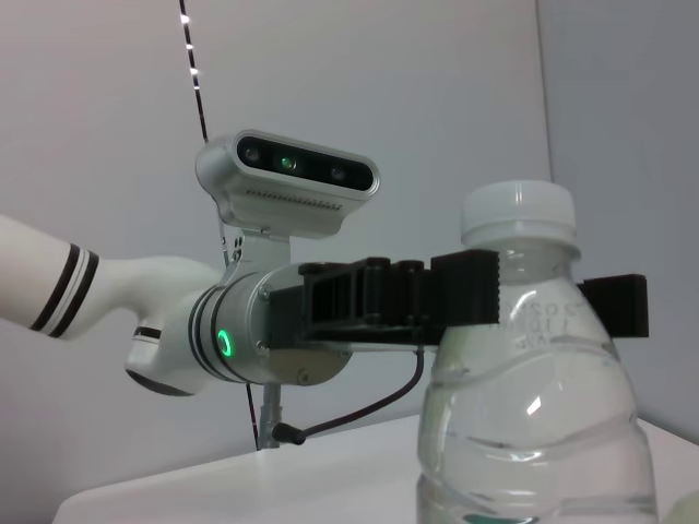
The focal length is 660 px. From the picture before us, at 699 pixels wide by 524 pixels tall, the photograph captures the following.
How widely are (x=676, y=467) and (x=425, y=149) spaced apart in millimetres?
416

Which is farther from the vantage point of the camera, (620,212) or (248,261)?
(620,212)

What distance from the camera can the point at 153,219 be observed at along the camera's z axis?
2.334 ft

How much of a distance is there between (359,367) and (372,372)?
0.018 meters

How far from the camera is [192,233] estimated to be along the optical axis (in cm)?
72.3

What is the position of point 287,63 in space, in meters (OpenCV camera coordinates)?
(-0.075, -0.218, 0.723)

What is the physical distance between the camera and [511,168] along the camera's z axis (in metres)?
0.797

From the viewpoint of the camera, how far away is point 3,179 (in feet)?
2.200

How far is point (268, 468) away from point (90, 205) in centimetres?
33.5

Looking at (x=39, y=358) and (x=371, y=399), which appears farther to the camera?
(x=371, y=399)

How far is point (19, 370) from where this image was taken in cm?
69.1

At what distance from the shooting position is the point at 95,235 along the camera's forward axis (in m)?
0.699

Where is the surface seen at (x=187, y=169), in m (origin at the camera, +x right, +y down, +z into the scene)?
(-0.182, -0.101, 0.714)

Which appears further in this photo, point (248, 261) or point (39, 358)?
point (39, 358)

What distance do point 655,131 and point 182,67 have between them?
472mm

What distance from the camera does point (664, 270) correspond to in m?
0.634

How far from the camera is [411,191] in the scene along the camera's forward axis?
0.774 metres

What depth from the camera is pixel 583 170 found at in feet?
2.423

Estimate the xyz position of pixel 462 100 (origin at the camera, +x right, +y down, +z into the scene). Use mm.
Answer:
(123, -190, 773)

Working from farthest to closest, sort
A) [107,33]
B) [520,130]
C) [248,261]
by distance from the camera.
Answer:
1. [520,130]
2. [107,33]
3. [248,261]

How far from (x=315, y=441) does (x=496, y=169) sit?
387mm

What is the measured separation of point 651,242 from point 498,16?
317 millimetres

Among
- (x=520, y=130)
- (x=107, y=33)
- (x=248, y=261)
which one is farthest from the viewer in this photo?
(x=520, y=130)
